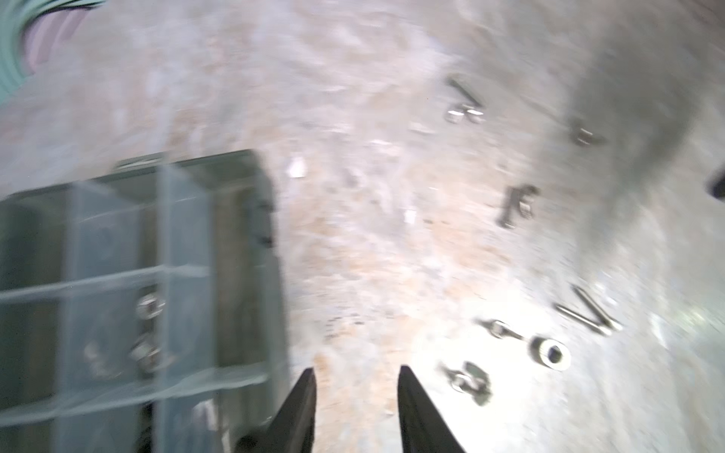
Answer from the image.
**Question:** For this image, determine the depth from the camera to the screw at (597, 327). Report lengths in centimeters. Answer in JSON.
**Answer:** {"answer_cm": 19.8}

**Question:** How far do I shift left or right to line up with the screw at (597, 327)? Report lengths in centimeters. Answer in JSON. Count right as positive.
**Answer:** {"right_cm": 18.7}

